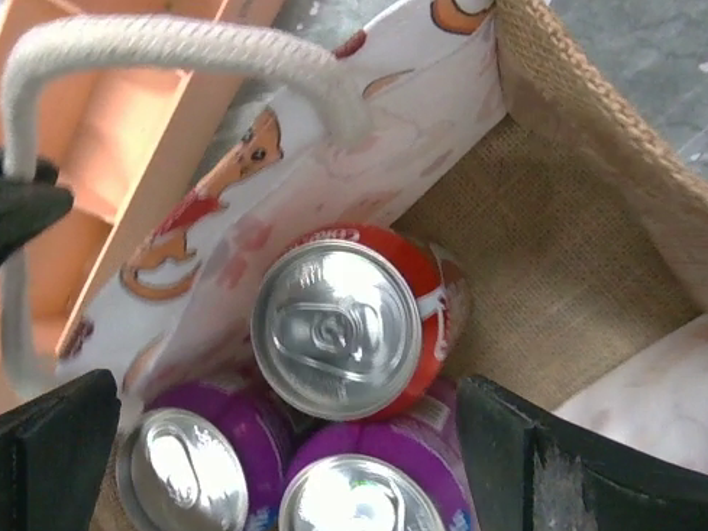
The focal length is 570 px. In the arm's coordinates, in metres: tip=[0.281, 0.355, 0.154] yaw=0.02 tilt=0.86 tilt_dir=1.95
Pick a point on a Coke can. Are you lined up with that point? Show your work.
Coke can: pixel (359, 314)
Where the gripper would land if it went straight down: (330, 361)
Offset right in the picture ≈ 0.009 m
Offset up in the picture ≈ 0.015 m
Picture right, in the arm's axes = (cos(yaw), sin(yaw)) = (cos(0.02), sin(0.02)) = (1.000, 0.020)
Picture up, in the arm's axes = (-sin(yaw), cos(yaw)) = (-0.020, 1.000)
Move = offset right × picture right + offset up × picture up = 0.009 × (1.000, 0.020) + 0.015 × (-0.020, 1.000) = (0.009, 0.015) m
Goal = tip + move = (0.281, 0.355) + (0.009, 0.015) = (0.290, 0.370) m
Distance to move = √(0.009² + 0.015²) = 0.017 m
Lined up (within 0.02 m)? 0.017 < 0.02, so yes
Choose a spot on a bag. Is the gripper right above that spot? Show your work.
Bag: pixel (591, 245)
Where the gripper would land if it went straight down: (330, 361)
Offset right in the picture ≈ 0.079 m
Offset up in the picture ≈ 0.037 m
Picture right, in the arm's axes = (cos(yaw), sin(yaw)) = (cos(0.02), sin(0.02)) = (1.000, 0.020)
Picture up, in the arm's axes = (-sin(yaw), cos(yaw)) = (-0.020, 1.000)
Move = offset right × picture right + offset up × picture up = 0.079 × (1.000, 0.020) + 0.037 × (-0.020, 1.000) = (0.078, 0.039) m
Goal = tip + move = (0.281, 0.355) + (0.078, 0.039) = (0.359, 0.394) m
Distance to move = √(0.078² + 0.039²) = 0.087 m
Lined up (within 0.02 m)? 0.087 ≥ 0.02, so no
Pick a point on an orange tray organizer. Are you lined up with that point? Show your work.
Orange tray organizer: pixel (128, 133)
Where the gripper would land if it went straight down: (330, 361)
Offset right in the picture ≈ -0.144 m
Offset up in the picture ≈ 0.096 m
Picture right, in the arm's axes = (cos(yaw), sin(yaw)) = (cos(0.02), sin(0.02)) = (1.000, 0.020)
Picture up, in the arm's axes = (-sin(yaw), cos(yaw)) = (-0.020, 1.000)
Move = offset right × picture right + offset up × picture up = -0.144 × (1.000, 0.020) + 0.096 × (-0.020, 1.000) = (-0.146, 0.093) m
Goal = tip + move = (0.281, 0.355) + (-0.146, 0.093) = (0.135, 0.448) m
Distance to move = √((-0.146)² + 0.093²) = 0.173 m
Lined up (within 0.02 m)? 0.173 ≥ 0.02, so no
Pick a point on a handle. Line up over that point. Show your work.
Handle: pixel (73, 44)
Where the gripper would land if it went straight down: (330, 361)
Offset right in the picture ≈ -0.029 m
Offset up in the picture ≈ 0.074 m
Picture right, in the arm's axes = (cos(yaw), sin(yaw)) = (cos(0.02), sin(0.02)) = (1.000, 0.020)
Picture up, in the arm's axes = (-sin(yaw), cos(yaw)) = (-0.020, 1.000)
Move = offset right × picture right + offset up × picture up = -0.029 × (1.000, 0.020) + 0.074 × (-0.020, 1.000) = (-0.030, 0.073) m
Goal = tip + move = (0.281, 0.355) + (-0.030, 0.073) = (0.251, 0.428) m
Distance to move = √((-0.030)² + 0.073²) = 0.079 m
Lined up already (within 0.02 m)? 0.079 ≥ 0.02, so no
